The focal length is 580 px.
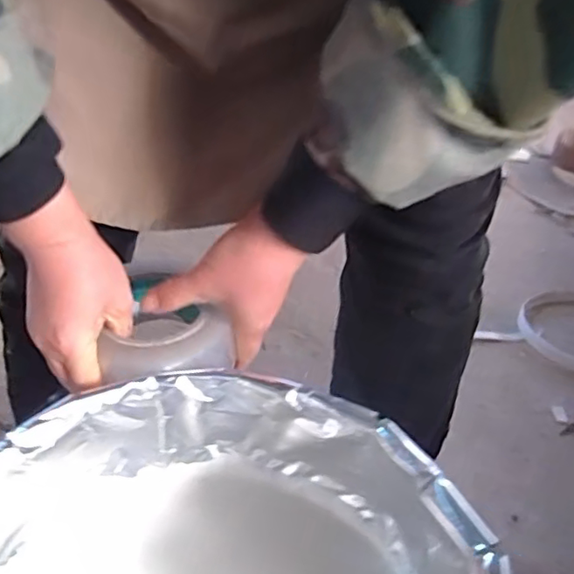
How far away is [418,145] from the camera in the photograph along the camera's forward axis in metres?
0.308

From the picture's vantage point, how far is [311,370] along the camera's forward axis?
3.287 feet

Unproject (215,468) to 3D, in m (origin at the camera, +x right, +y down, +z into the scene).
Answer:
(-0.055, 0.139, 0.415)

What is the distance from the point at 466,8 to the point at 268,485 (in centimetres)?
29.9

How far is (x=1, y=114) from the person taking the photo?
0.293 m

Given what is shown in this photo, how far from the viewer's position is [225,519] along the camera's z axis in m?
0.395

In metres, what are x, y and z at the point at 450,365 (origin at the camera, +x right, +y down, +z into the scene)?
(0.153, 0.082, 0.576)

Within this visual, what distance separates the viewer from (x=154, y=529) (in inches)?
15.09

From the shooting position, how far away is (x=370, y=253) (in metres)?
0.528

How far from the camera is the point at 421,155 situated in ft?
1.020

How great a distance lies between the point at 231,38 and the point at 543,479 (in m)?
0.722

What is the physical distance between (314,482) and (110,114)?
0.969 ft

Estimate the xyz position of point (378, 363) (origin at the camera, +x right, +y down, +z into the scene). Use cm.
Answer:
(8.7, 8.2, 58.5)

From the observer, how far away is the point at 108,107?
42.4cm

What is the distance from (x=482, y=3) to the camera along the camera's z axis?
28.2cm

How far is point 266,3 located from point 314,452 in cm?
28.4
